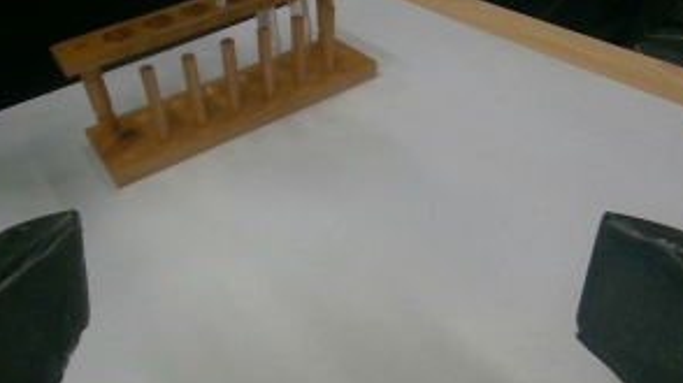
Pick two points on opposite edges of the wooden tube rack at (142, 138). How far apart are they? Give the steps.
True span ≈ 20.3 cm
Edges: (97, 112), (333, 15)
Span in the image = sqrt((333 - 97)^2 + (112 - 15)^2) = 255 px
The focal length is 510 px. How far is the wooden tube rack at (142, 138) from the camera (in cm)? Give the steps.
Depth = focal length * true span / span in the image = 510 * 20.3 / 255 = 40.6 cm
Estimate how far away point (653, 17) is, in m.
1.470
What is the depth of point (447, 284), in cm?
27.8
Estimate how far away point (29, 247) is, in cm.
7.4
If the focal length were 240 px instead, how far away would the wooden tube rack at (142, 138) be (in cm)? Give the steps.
Depth = focal length * true span / span in the image = 240 * 20.3 / 255 = 19.1 cm
